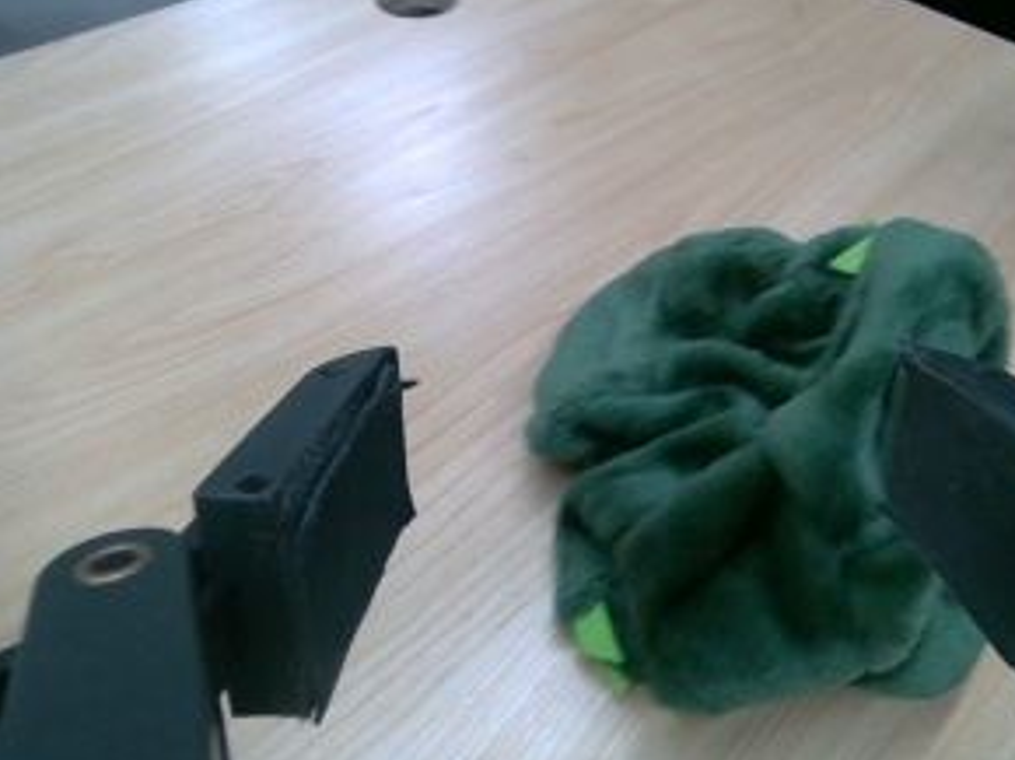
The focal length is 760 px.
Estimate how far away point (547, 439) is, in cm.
23.6
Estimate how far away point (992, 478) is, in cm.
8.1
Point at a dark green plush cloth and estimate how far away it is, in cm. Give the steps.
Location: (712, 387)
Endpoints: (761, 231), (783, 693)
Span in pixels = sqrt((783 - 761)**2 + (693 - 231)**2) = 463 px
Real span ~ 13.4 cm
Distance from the camera = focal length * real span / span in pixels = 760 * 13.4 / 463 = 22.0 cm
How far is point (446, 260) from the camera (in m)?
0.32
